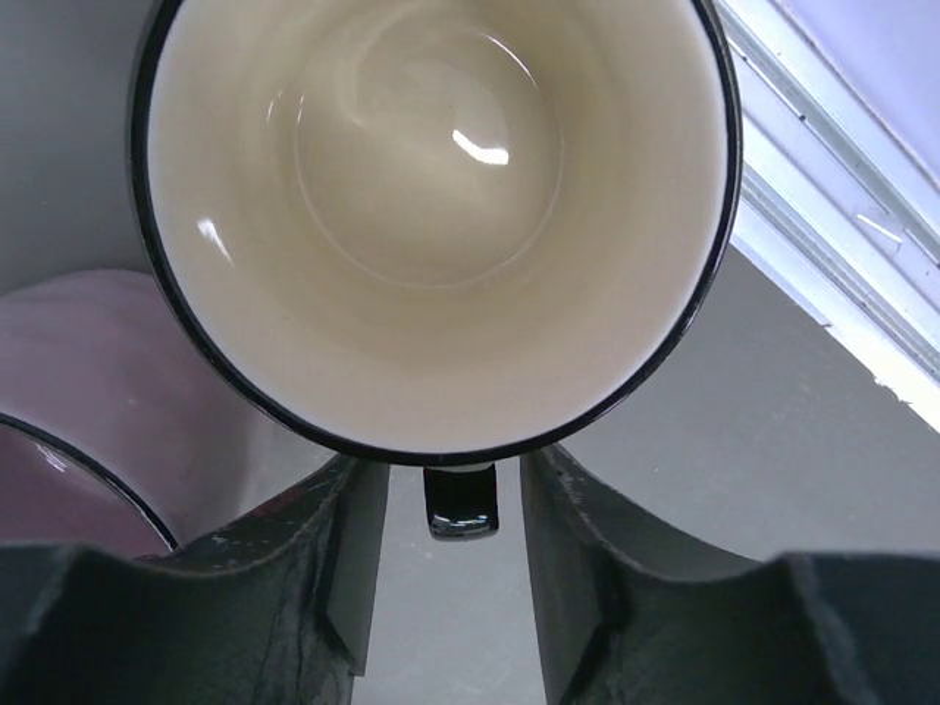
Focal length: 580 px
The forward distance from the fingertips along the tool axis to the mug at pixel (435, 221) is 0.047 meters.
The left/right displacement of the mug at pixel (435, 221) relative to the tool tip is 0.005 meters left.
